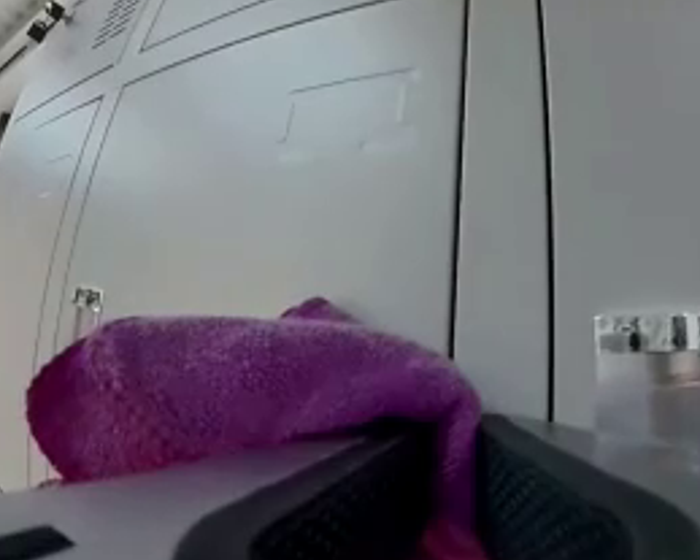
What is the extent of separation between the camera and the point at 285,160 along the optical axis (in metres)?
0.176

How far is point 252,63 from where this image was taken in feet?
0.669

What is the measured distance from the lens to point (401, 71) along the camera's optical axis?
15.3cm

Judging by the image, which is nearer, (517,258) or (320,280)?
(517,258)

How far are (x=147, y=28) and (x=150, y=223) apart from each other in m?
0.190

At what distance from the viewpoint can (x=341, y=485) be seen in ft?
0.257

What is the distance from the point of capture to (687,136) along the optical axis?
0.093 metres

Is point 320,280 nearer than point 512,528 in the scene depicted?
No

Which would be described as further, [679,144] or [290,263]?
[290,263]

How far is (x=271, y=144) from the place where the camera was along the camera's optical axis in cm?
18.2

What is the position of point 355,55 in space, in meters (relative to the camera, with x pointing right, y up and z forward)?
(-0.001, 0.100, 0.168)

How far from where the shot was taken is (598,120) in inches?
4.32

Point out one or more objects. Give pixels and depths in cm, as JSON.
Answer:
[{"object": "purple cloth", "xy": [244, 388], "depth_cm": 9.9}]

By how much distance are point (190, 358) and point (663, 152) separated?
5.77 inches

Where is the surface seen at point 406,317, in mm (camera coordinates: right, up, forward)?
(18, -13, 134)

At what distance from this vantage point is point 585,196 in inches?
4.31

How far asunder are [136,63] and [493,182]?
0.291 meters

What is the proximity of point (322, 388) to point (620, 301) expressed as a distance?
3.33 inches
